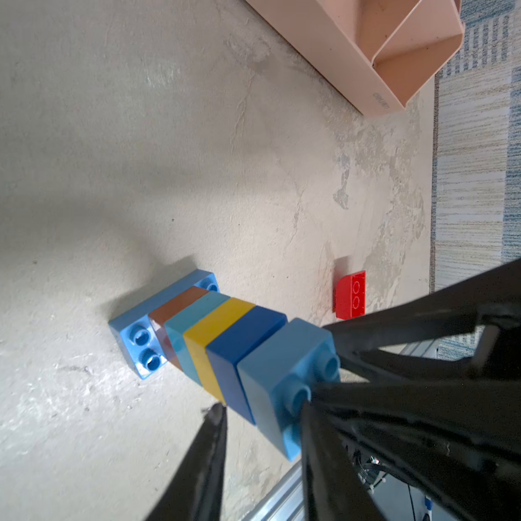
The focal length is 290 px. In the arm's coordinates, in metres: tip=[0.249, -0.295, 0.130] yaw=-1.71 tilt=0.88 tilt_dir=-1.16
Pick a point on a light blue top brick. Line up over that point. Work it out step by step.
Light blue top brick: pixel (280, 374)
Where the gripper would land: (269, 417)
Offset right in the image: about 0.002 m
Offset up in the image: about 0.013 m
Image right, in the arm's axes = (cos(yaw), sin(yaw)) = (cos(-1.71), sin(-1.71)) = (-0.139, -0.990)
Image up, in the arm's axes = (-sin(yaw), cos(yaw)) = (0.990, -0.139)
Move = offset right * image right + offset up * image up = 0.002 * (-0.139, -0.990) + 0.013 * (0.990, -0.139) = (0.013, -0.004) m
Target = tip + move = (0.249, -0.295) + (0.013, -0.004) = (0.262, -0.299) m
Length of the move = sqrt(0.013^2 + (-0.004)^2) = 0.014 m
Already lined up (within 0.02 m)? 0.014 < 0.02, so yes
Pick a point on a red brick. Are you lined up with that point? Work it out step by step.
Red brick: pixel (350, 295)
Where the gripper would land: (269, 417)
Offset right in the image: about 0.215 m
Offset up in the image: about -0.004 m
Image right, in the arm's axes = (cos(yaw), sin(yaw)) = (cos(-1.71), sin(-1.71)) = (-0.139, -0.990)
Image up, in the arm's axes = (-sin(yaw), cos(yaw)) = (0.990, -0.139)
Move = offset right * image right + offset up * image up = 0.215 * (-0.139, -0.990) + (-0.004) * (0.990, -0.139) = (-0.034, -0.212) m
Target = tip + move = (0.249, -0.295) + (-0.034, -0.212) = (0.215, -0.507) m
Length of the move = sqrt((-0.034)^2 + (-0.212)^2) = 0.215 m
Lined up (within 0.02 m)? 0.215 >= 0.02, so no
